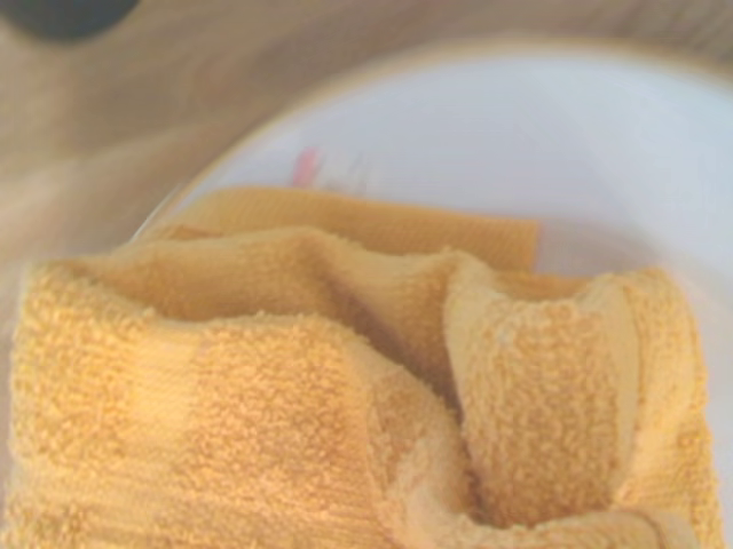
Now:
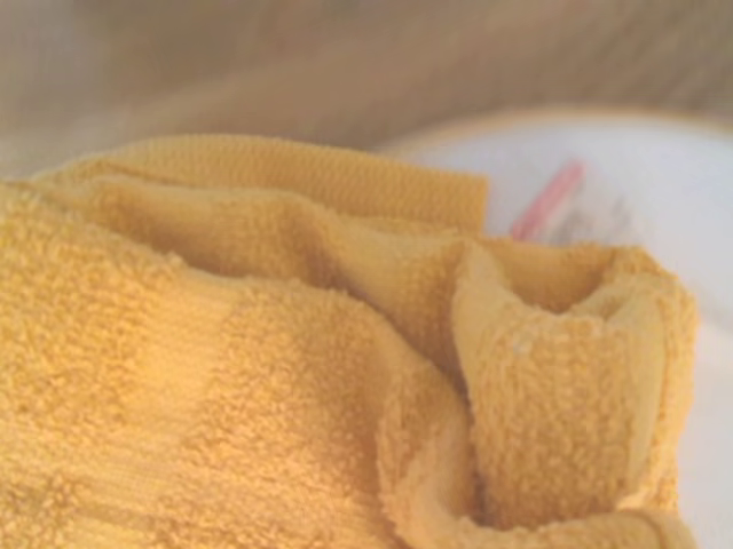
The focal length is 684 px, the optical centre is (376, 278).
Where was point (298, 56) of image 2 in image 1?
[222, 110]
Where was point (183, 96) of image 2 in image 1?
[117, 150]
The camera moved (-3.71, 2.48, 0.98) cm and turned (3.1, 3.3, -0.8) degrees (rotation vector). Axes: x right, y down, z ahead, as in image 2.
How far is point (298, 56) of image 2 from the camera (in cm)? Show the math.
Match in image 1: (222, 110)
Lens distortion: small
Corrected for the turn = (222, 110) rotated by (-3.1, -3.3, 0.8) degrees = (184, 144)
Disparity in x = 184 - 298 = -114 px
Pixels from centre = 184 - 376 = -192 px
Depth = (focal length × move right - pixels from centre × move ahead) / disparity = (684 × (-3.71) - (-192) × 0.98) / (-114) = (-2537.64 - (-188.16)) / (-114) = -2349.48 / (-114) = 20.6 cm
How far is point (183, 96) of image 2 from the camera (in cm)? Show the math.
Match in image 1: (117, 150)
Lens distortion: small
Corrected for the turn = (117, 150) rotated by (-3.1, -3.3, 0.8) degrees = (75, 181)
Disparity in x = 75 - 183 = -108 px
Pixels from centre = 75 - 376 = -301 px
Depth = (focal length × move right - pixels from centre × move ahead) / disparity = (684 × (-3.71) - (-301) × 0.98) / (-108) = (-2537.64 - (-294.98)) / (-108) = -2242.66 / (-108) = 20.8 cm
